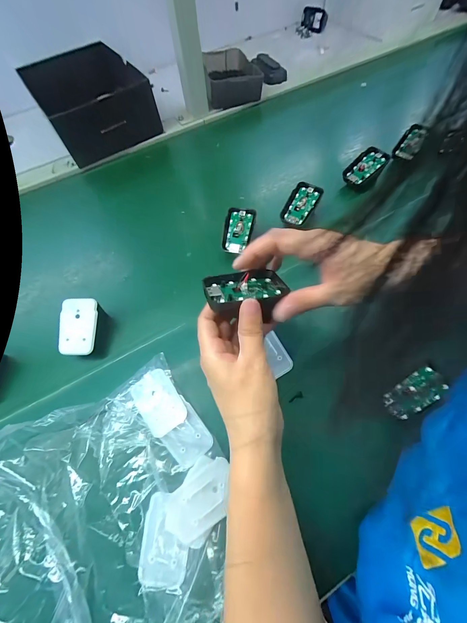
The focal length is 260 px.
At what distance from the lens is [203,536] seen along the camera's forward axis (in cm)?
23.9

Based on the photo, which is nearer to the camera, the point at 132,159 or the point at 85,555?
the point at 85,555

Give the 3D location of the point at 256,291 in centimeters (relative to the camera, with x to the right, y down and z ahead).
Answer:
(2.0, -1.8, 22.8)

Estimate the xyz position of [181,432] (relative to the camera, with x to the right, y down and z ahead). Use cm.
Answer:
(-5.7, 13.2, 28.5)

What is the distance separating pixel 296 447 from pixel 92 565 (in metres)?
0.219

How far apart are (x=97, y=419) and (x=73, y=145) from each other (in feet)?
1.535

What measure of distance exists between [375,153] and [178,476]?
21.33 inches

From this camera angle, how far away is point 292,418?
0.974ft

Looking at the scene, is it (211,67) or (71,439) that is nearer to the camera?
(71,439)

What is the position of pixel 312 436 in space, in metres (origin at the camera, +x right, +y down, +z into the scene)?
(0.088, 0.138, 0.290)

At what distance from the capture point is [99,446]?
0.924 feet

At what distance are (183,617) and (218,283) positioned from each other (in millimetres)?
278

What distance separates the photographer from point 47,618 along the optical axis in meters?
0.228

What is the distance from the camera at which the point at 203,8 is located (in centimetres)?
66.8

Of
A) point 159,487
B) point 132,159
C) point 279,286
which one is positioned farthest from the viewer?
point 132,159

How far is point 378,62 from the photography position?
0.650 m

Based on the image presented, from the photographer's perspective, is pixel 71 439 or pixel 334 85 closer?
pixel 71 439

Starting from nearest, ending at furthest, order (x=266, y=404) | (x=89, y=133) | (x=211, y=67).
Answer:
(x=266, y=404) < (x=89, y=133) < (x=211, y=67)

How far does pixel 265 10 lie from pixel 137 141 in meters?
0.578

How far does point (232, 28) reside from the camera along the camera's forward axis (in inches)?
29.36

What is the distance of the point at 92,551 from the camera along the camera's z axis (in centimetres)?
24.4

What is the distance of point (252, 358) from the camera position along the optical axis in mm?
198
